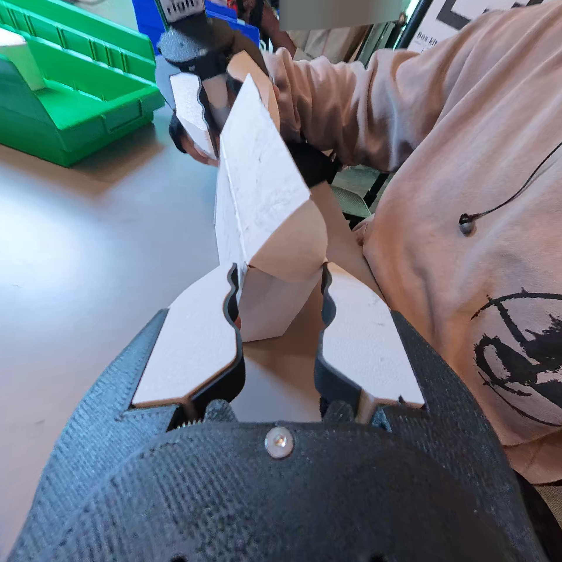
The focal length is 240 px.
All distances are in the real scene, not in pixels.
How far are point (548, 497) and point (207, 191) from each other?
1294 mm

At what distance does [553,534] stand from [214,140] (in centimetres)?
40.3

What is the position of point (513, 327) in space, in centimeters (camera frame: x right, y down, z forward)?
(21.8, 4.3, 22.1)

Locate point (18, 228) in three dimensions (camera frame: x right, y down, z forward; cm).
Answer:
(-24.6, -4.9, 22.1)

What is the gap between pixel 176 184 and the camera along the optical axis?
0.320 meters

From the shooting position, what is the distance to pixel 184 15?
9.19 inches

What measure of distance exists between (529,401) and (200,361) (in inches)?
12.12

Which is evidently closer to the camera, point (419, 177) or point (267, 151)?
point (267, 151)

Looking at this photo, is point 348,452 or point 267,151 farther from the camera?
point 267,151

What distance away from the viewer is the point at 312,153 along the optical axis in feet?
1.471

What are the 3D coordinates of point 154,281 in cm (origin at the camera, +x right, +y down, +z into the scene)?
(-12.2, 0.1, 22.6)

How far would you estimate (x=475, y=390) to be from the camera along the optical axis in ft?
0.837

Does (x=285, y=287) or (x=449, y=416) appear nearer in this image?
(x=449, y=416)

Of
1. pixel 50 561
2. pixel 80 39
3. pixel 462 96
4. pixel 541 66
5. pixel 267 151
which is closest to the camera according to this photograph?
pixel 50 561

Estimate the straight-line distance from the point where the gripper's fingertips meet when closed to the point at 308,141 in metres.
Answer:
0.398

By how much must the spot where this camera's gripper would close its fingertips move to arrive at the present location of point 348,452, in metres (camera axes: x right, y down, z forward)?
(0.014, 0.044, -0.096)

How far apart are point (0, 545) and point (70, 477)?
0.151 metres

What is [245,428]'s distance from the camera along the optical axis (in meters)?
0.052

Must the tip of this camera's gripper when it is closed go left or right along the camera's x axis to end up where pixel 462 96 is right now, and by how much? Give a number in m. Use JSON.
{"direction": "right", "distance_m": 0.231}

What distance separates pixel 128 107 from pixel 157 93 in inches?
2.69

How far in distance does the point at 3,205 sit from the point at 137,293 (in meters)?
0.166

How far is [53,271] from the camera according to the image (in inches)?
8.09

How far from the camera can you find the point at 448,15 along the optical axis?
18.47 inches

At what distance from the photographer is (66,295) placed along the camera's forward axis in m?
0.197

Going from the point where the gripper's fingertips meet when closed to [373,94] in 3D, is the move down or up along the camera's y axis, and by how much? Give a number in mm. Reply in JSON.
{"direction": "up", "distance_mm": 281}

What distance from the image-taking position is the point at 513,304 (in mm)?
221

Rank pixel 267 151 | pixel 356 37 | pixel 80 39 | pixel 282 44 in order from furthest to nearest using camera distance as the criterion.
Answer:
pixel 282 44
pixel 356 37
pixel 80 39
pixel 267 151
